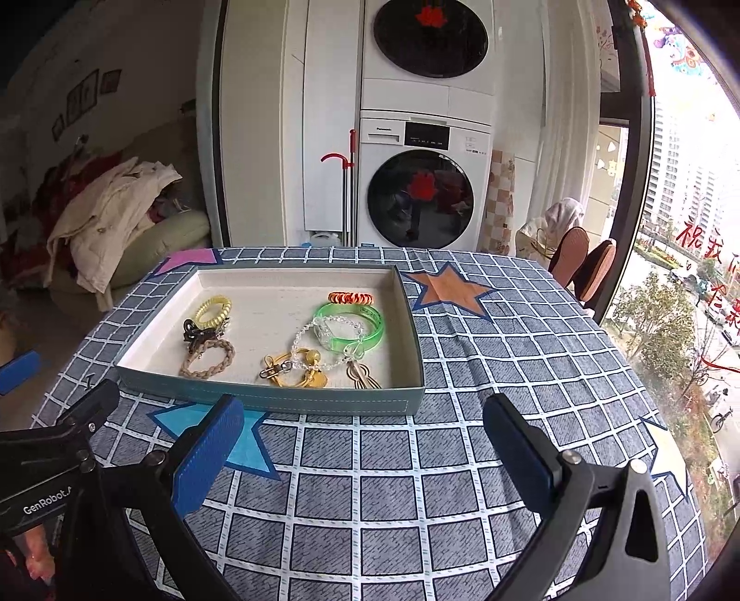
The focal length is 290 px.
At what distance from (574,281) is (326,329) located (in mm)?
946

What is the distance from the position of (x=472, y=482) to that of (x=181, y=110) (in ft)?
7.988

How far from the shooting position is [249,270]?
1.211 feet

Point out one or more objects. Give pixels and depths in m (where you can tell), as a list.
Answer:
- yellow coil hair tie (213, 310)
- orange coil tie (350, 297)
- green bangle (349, 326)
- gold keychain (286, 365): 0.255 m
- tablecloth (416, 486): 0.171 m
- shallow teal tray (278, 398): 0.205 m

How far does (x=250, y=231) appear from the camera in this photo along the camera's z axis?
1073 mm

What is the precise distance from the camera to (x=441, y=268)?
45.1 cm

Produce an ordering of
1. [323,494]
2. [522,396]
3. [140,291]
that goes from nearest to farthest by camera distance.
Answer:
1. [323,494]
2. [522,396]
3. [140,291]

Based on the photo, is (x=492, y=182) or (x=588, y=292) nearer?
(x=588, y=292)

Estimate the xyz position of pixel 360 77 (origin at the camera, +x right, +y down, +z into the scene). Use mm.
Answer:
(-9, -1041, 919)

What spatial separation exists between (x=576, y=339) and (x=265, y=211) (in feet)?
3.531

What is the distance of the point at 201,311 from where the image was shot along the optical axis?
0.312 m

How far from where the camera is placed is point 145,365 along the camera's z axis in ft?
0.799

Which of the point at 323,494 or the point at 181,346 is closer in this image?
the point at 323,494

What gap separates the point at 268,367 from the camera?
0.825 feet

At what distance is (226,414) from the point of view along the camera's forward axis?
9.2 centimetres

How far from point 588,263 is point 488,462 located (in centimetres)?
90.4

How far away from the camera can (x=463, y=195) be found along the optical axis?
117.3 centimetres

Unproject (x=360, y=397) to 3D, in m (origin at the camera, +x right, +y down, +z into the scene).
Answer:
(-0.002, 0.060, 0.204)
